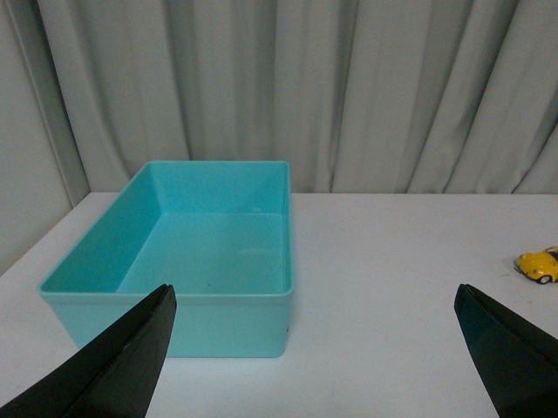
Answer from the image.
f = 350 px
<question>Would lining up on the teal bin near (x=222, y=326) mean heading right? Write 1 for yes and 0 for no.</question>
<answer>0</answer>
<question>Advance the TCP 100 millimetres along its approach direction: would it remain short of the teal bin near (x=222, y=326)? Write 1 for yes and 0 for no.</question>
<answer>1</answer>
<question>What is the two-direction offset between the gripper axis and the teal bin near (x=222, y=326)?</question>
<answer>left 62 millimetres and down 188 millimetres</answer>
